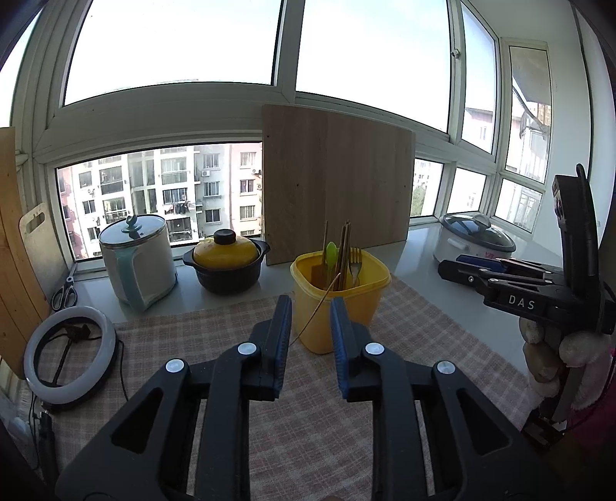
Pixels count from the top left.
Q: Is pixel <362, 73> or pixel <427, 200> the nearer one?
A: pixel <362, 73>
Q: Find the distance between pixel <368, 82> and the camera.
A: 68.3 cm
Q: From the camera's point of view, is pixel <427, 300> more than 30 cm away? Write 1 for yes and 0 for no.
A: 1
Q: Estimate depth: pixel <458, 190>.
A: 122.6 cm
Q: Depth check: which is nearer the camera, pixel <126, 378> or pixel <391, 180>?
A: pixel <126, 378>
